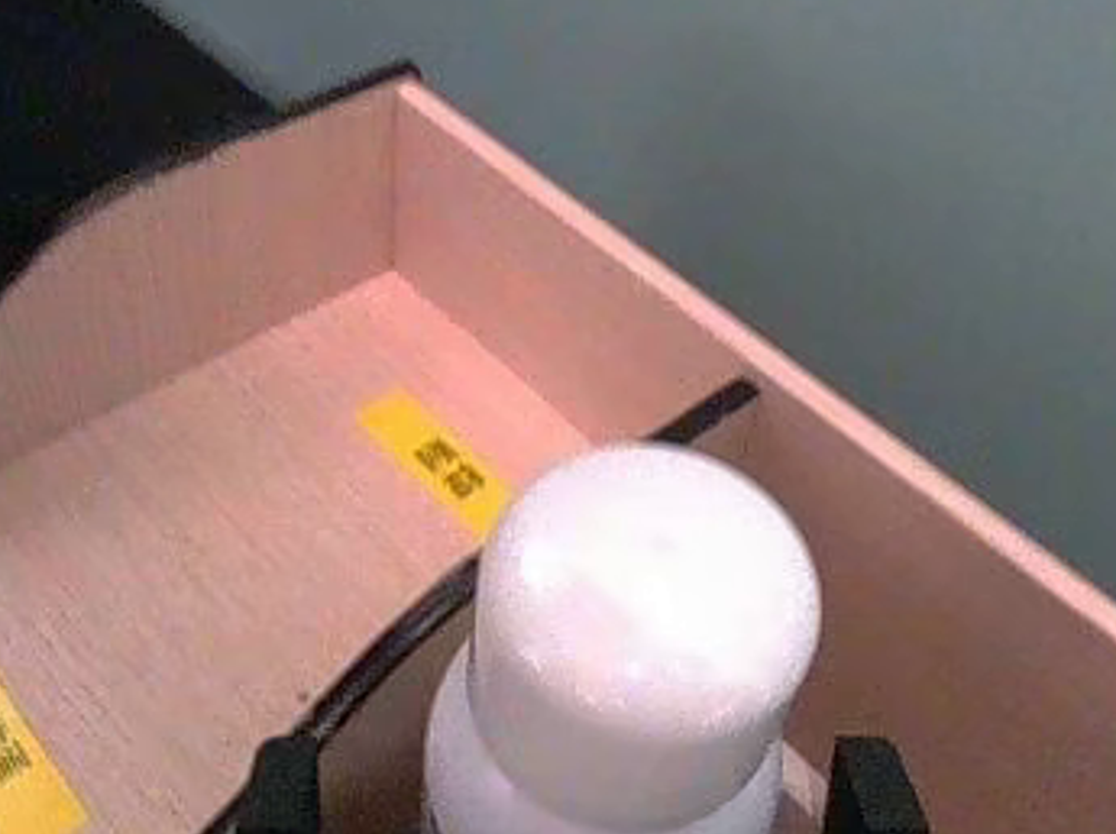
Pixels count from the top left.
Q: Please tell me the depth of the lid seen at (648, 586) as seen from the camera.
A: Estimated at 12.6 cm.
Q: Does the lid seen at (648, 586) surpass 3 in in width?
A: nope
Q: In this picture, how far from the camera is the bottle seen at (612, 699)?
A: It's 12.1 cm away.
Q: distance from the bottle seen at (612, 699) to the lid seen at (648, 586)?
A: approx 1.2 cm
